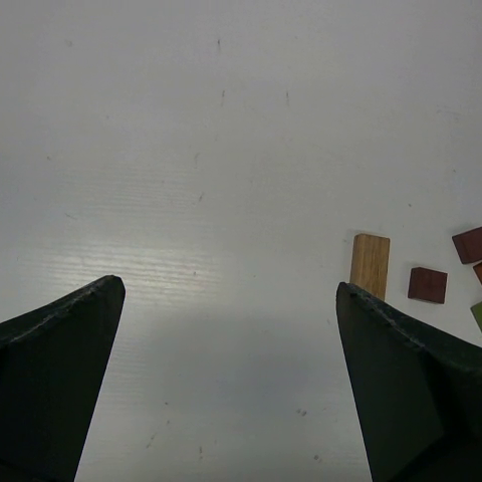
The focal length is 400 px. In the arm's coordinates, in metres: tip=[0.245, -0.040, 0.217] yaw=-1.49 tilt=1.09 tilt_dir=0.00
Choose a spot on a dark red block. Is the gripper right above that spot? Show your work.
Dark red block: pixel (427, 286)
Where the gripper would land: (203, 308)
Error right in the image ≈ 0.206 m
Error up in the image ≈ 0.021 m
Image right, in the arm's axes = (cos(yaw), sin(yaw)) = (cos(-1.49), sin(-1.49)) = (0.081, -0.997)
Image up, in the arm's axes = (-sin(yaw), cos(yaw)) = (0.997, 0.081)
Move = error right × image right + error up × image up = 0.206 × (0.081, -0.997) + 0.021 × (0.997, 0.081) = (0.038, -0.204) m
New position = tip + move = (0.245, -0.040) + (0.038, -0.204) = (0.283, -0.244) m
Distance to move = √(0.038² + (-0.204)²) = 0.208 m
Lined up (within 0.02 m)? 0.208 ≥ 0.02, so no
